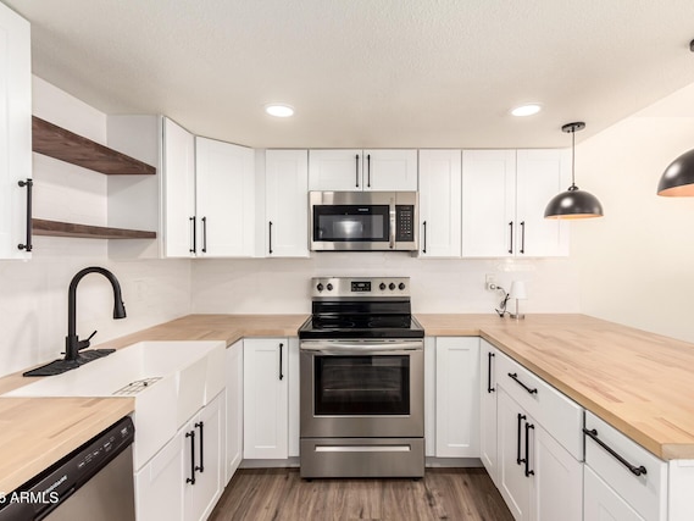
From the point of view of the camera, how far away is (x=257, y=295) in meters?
2.89

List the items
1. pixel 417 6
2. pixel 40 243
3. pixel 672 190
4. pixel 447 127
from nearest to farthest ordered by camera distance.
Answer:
pixel 417 6
pixel 672 190
pixel 40 243
pixel 447 127

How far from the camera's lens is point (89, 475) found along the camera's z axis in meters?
0.99

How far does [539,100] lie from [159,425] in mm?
2286

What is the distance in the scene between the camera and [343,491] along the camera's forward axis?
2.11m

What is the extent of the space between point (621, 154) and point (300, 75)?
7.61 ft

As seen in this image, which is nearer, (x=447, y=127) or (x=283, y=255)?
(x=447, y=127)

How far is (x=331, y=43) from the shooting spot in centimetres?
130

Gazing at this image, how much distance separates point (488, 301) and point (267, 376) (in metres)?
1.83

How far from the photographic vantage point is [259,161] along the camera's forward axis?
2.61 meters

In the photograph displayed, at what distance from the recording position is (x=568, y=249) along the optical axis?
2.50m

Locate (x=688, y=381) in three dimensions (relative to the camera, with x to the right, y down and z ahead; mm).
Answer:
(1263, 446, 1206)

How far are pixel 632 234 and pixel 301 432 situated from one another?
2.60 m

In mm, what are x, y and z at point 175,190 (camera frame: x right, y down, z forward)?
(-1043, -424, 2139)

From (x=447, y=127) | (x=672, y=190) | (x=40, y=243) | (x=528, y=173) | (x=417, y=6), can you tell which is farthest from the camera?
(x=528, y=173)

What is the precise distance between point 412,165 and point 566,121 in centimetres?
99

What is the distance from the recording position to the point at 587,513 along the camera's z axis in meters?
1.12

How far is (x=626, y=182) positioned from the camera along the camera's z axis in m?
2.32

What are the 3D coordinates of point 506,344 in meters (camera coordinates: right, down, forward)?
(0.88, 0.46, 1.83)

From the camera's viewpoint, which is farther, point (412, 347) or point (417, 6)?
point (412, 347)

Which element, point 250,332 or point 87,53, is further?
point 250,332

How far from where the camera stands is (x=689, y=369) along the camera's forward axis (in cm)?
134

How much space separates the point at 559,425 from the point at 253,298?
2285mm
